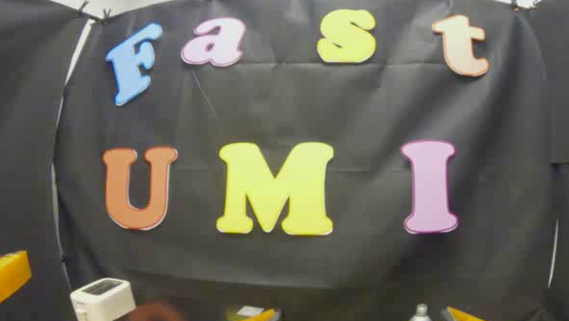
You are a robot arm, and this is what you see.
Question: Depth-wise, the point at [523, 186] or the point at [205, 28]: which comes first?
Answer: the point at [523, 186]

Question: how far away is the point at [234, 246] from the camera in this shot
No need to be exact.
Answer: 88 centimetres

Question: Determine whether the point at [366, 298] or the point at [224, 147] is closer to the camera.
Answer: the point at [366, 298]

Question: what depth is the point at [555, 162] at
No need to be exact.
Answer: 69 centimetres

